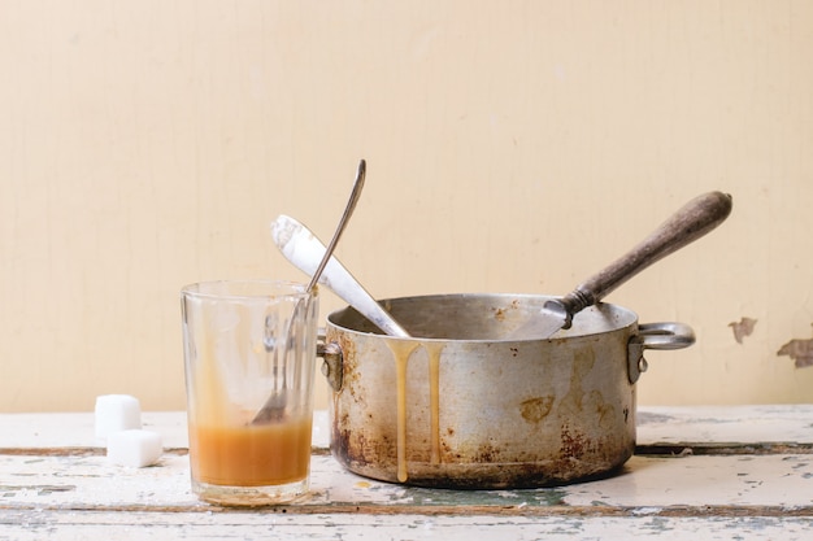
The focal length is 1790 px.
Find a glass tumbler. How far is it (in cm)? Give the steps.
Location: (248, 389)
Opposite edges: (248, 280), (251, 504)
Size in the image = √((251 − 248)² + (504 − 280)²) = 224 px
Actual size ≈ 9.3 cm
Depth = focal length × actual size / size in the image = 1790 × 9.3 / 224 = 74.3 cm
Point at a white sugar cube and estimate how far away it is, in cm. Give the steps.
Location: (134, 448)
Opposite edges: (108, 448), (162, 448)
Size in the image = 162 − 108 = 54 px
Actual size ≈ 2.5 cm
Depth = focal length × actual size / size in the image = 1790 × 2.5 / 54 = 82.9 cm
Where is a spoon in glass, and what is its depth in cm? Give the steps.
Location: (279, 367)
Opposite edges: (261, 422), (362, 160)
Size in the image = √((362 − 261)² + (422 − 160)²) = 281 px
Actual size ≈ 11.7 cm
Depth = focal length × actual size / size in the image = 1790 × 11.7 / 281 = 74.5 cm
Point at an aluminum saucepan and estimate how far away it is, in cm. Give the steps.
Location: (487, 391)
Opposite edges: (331, 401), (692, 341)
Size in the image = √((692 − 331)² + (401 − 341)²) = 366 px
Actual size ≈ 15.5 cm
Depth = focal length × actual size / size in the image = 1790 × 15.5 / 366 = 75.8 cm
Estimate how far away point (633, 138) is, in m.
0.961
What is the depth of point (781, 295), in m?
0.972
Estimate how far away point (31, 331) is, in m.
0.987
